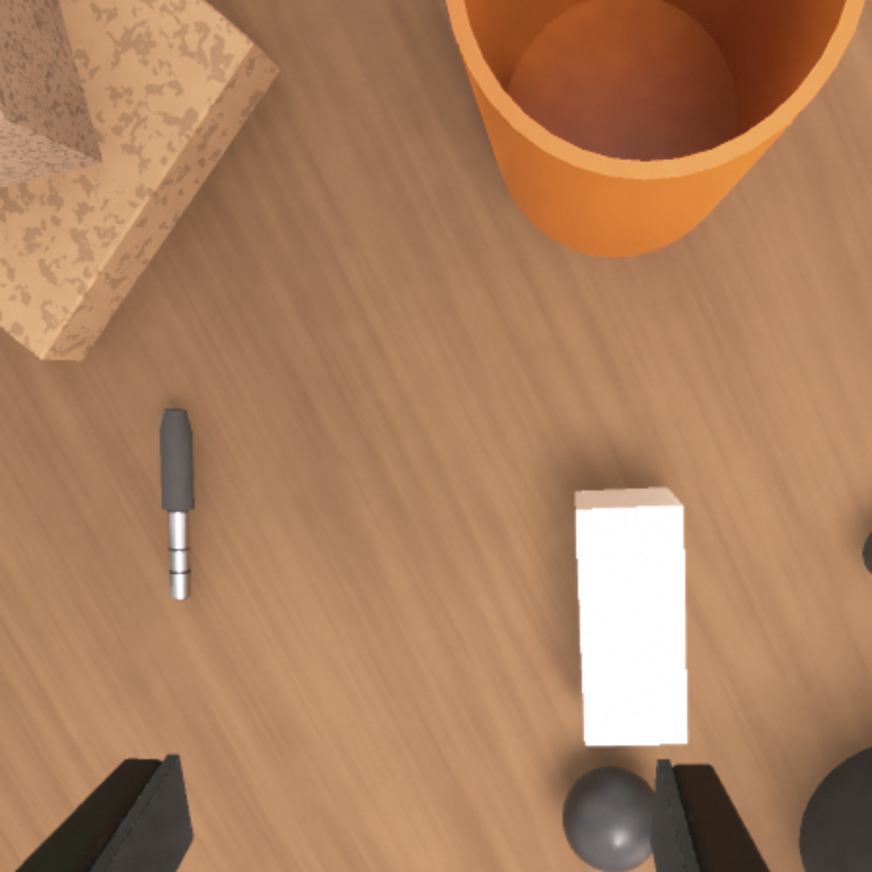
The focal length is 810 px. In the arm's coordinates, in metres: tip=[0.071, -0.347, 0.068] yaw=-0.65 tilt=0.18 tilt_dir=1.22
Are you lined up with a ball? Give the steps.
Ball: pixel (610, 818)
Spot straight below the gripper: (500, 566)
Error right in the image ≈ 0.036 m
Error up in the image ≈ -0.069 m
Image right, in the arm's axes = (cos(yaw), sin(yaw)) = (cos(-0.65), sin(-0.65)) = (0.796, -0.605)
Image up, in the arm's axes = (-sin(yaw), cos(yaw)) = (0.605, 0.796)
Move = error right * image right + error up * image up = 0.036 * (0.796, -0.605) + (-0.069) * (0.605, 0.796) = (-0.013, -0.077) m
Target = tip + move = (0.071, -0.347) + (-0.013, -0.077) = (0.058, -0.424) m
Distance to move = sqrt((-0.013)^2 + (-0.077)^2) = 0.078 m
Lined up (within 0.02 m)? 0.078 >= 0.02, so no
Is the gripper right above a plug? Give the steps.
Plug: pixel (178, 495)
Spot straight below the gripper: (500, 566)
Error right in the image ≈ -0.100 m
Error up in the image ≈ 0.023 m
Image right, in the arm's axes = (cos(yaw), sin(yaw)) = (cos(-0.65), sin(-0.65)) = (0.796, -0.605)
Image up, in the arm's axes = (-sin(yaw), cos(yaw)) = (0.605, 0.796)
Move = error right * image right + error up * image up = -0.100 * (0.796, -0.605) + 0.023 * (0.605, 0.796) = (-0.066, 0.079) m
Target = tip + move = (0.071, -0.347) + (-0.066, 0.079) = (0.005, -0.268) m
Distance to move = sqrt((-0.066)^2 + 0.079^2) = 0.103 m
Lined up (within 0.02 m)? 0.103 >= 0.02, so no
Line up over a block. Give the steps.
Block: pixel (631, 616)
Spot straight below the gripper: (500, 566)
Error right in the image ≈ 0.040 m
Error up in the image ≈ -0.005 m
Image right, in the arm's axes = (cos(yaw), sin(yaw)) = (cos(-0.65), sin(-0.65)) = (0.796, -0.605)
Image up, in the arm's axes = (-sin(yaw), cos(yaw)) = (0.605, 0.796)
Move = error right * image right + error up * image up = 0.040 * (0.796, -0.605) + (-0.005) * (0.605, 0.796) = (0.029, -0.028) m
Target = tip + move = (0.071, -0.347) + (0.029, -0.028) = (0.100, -0.375) m
Distance to move = sqrt(0.029^2 + (-0.028)^2) = 0.040 m
Already lined up (within 0.02 m)? 0.040 >= 0.02, so no
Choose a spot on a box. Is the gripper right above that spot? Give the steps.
Box: pixel (109, 211)
Spot straight below the gripper: (500, 566)
Error right in the image ≈ -0.108 m
Error up in the image ≈ 0.105 m
Image right, in the arm's axes = (cos(yaw), sin(yaw)) = (cos(-0.65), sin(-0.65)) = (0.796, -0.605)
Image up, in the arm's axes = (-sin(yaw), cos(yaw)) = (0.605, 0.796)
Move = error right * image right + error up * image up = -0.108 * (0.796, -0.605) + 0.105 * (0.605, 0.796) = (-0.022, 0.149) m
Target = tip + move = (0.071, -0.347) + (-0.022, 0.149) = (0.049, -0.198) m
Distance to move = sqrt((-0.022)^2 + 0.149^2) = 0.151 m
Lined up (within 0.02 m)? 0.151 >= 0.02, so no
